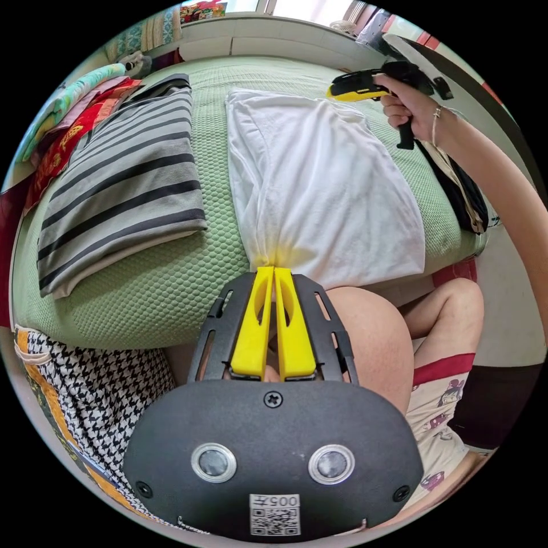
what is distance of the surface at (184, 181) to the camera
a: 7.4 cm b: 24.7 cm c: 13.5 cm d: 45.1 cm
c: 13.5 cm
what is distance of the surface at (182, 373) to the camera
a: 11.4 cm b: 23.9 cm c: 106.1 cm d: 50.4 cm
d: 50.4 cm
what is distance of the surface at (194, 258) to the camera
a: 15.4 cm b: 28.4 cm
a: 15.4 cm
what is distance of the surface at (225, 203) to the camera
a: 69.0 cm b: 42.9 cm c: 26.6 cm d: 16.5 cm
d: 16.5 cm
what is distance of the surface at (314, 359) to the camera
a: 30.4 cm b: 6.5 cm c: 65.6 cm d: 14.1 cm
b: 6.5 cm
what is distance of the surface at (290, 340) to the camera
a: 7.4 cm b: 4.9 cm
a: 7.4 cm
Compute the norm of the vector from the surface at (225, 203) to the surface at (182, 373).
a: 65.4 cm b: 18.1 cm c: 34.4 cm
a: 65.4 cm
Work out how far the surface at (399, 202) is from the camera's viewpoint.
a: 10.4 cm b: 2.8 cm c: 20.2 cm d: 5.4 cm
c: 20.2 cm
